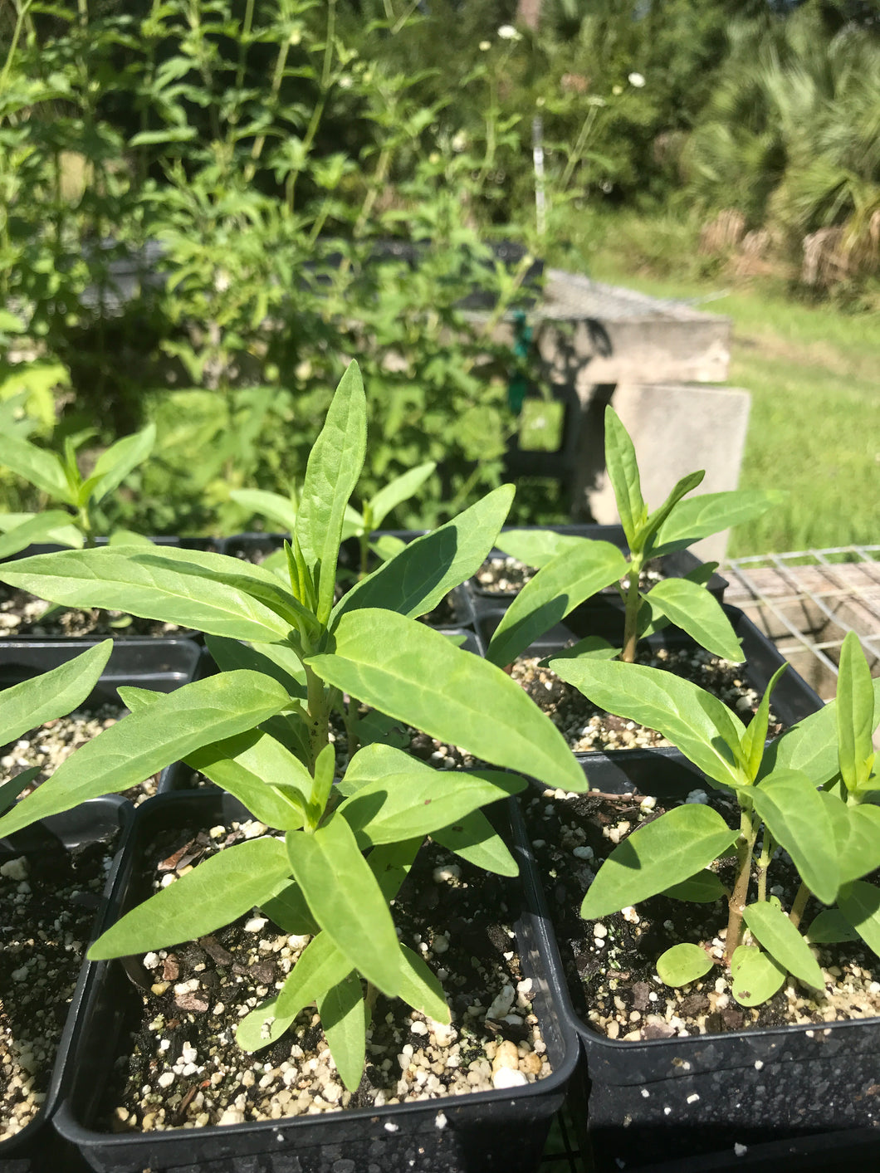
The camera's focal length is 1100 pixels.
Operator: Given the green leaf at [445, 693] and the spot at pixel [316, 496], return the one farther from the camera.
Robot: The spot at pixel [316, 496].
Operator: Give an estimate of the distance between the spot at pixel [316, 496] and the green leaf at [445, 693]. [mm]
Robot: About 51 mm.
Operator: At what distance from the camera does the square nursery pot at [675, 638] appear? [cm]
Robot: About 34.3 cm.
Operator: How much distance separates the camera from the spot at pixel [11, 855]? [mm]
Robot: About 261 mm.
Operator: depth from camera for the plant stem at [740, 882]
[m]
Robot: About 0.226 m.
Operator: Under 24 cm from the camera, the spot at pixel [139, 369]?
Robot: No.
